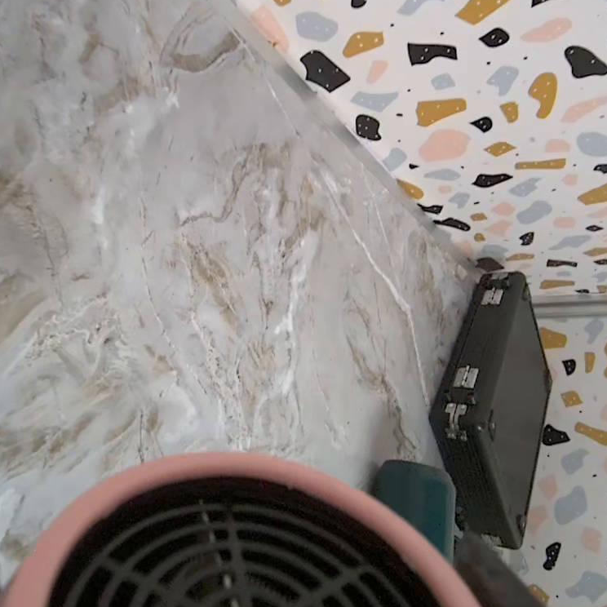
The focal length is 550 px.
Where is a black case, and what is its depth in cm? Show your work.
Position in the image: (495, 401)
Endpoints: (468, 519), (513, 272)
Apparent span = sqrt((513 - 468)^2 + (519 - 272)^2) = 251 px
Physical span ≈ 31.2 cm
Depth = focal length * physical span / apparent span = 550 * 31.2 / 251 = 68.4 cm
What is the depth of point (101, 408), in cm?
31.6
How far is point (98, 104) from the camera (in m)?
0.331
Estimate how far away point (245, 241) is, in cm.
42.3
